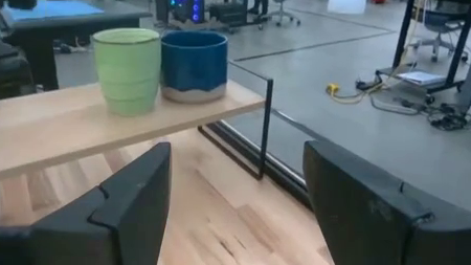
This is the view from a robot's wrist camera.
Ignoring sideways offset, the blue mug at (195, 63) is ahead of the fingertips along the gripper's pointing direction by 36.1 centimeters.
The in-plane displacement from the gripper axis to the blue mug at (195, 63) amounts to 2.5 centimeters to the left and 6.9 centimeters down.
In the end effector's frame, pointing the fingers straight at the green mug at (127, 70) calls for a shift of 10.8 centimeters to the left and 6.5 centimeters down.
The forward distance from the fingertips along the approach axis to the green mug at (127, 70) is 31.2 centimeters.
